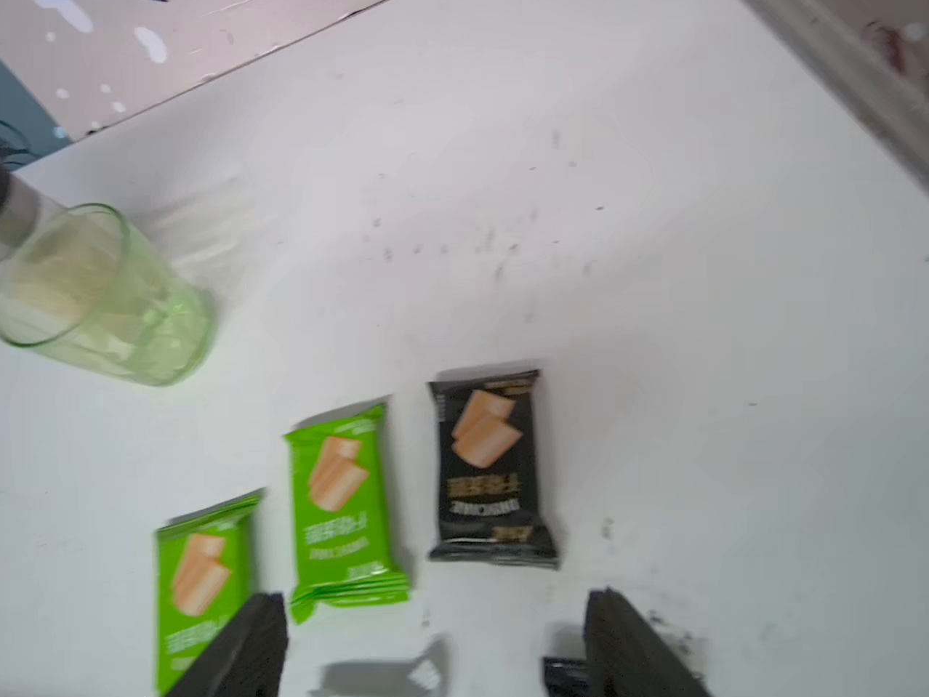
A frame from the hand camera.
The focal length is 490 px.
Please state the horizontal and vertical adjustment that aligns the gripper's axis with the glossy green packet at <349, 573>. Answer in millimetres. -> 34mm to the left, 87mm down
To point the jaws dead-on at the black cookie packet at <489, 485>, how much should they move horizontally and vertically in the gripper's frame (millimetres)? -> 24mm to the right, 56mm down
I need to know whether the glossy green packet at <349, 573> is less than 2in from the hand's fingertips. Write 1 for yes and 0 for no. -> 0
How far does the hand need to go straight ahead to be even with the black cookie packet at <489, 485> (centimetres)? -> Roughly 9.6cm
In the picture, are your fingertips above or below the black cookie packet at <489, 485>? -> Below
